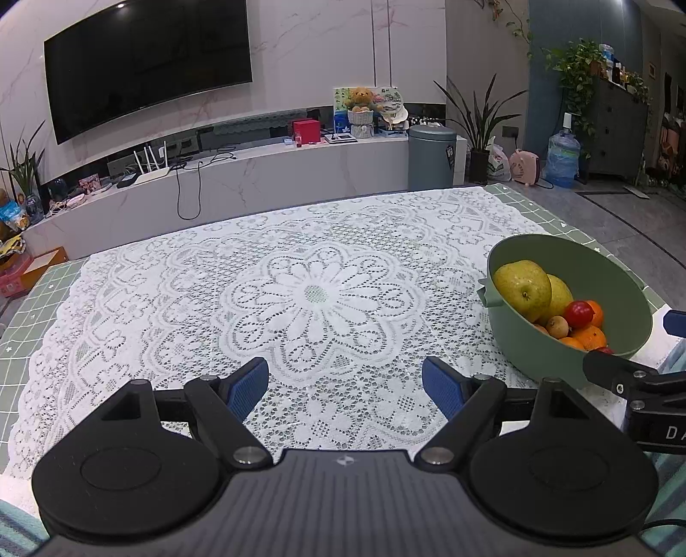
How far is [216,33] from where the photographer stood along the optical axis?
1135mm

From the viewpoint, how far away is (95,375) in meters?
0.286

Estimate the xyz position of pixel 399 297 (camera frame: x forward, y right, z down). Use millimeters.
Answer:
(380, 66, 14)

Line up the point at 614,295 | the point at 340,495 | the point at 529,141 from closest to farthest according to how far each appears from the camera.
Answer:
the point at 340,495, the point at 614,295, the point at 529,141

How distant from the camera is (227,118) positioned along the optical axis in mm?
1502

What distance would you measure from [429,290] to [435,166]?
130.0cm

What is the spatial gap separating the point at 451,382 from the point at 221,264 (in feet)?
1.393

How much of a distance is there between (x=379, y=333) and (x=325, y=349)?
2.36 inches

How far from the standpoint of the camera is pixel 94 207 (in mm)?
1295

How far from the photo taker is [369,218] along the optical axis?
559mm

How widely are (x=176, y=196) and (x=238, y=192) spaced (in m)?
0.333

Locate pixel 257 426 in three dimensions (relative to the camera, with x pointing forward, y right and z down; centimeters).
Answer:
(24.9, -7.4, 12.1)

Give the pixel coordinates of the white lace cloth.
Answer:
[317, 296]

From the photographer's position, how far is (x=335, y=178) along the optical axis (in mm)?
1612

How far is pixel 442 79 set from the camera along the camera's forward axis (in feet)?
5.427

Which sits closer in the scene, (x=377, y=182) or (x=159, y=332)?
(x=159, y=332)

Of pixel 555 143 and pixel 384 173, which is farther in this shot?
pixel 555 143

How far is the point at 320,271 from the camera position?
1.419ft
